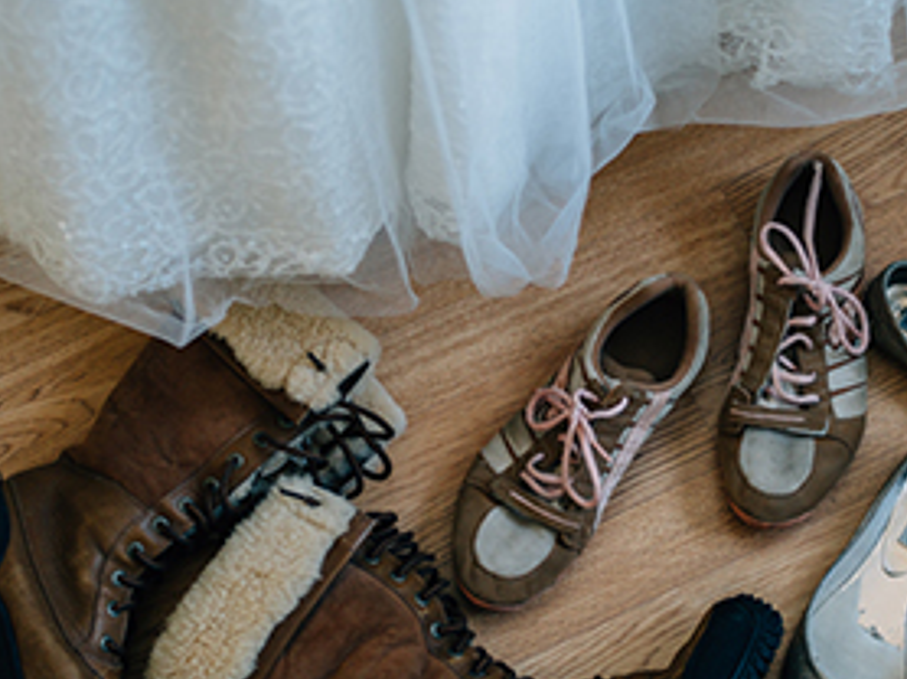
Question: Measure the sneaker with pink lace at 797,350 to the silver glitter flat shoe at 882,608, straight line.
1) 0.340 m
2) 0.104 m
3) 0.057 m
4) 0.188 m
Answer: 4

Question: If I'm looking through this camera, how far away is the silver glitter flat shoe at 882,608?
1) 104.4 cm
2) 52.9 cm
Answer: 1

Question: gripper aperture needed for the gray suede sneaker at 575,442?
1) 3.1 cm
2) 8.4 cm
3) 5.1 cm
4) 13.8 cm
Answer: 2

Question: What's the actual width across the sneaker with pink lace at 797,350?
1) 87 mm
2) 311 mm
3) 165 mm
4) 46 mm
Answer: 1

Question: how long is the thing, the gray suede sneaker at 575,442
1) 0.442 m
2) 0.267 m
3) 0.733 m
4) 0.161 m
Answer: 2

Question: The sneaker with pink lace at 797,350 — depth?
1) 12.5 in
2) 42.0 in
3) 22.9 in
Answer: 2

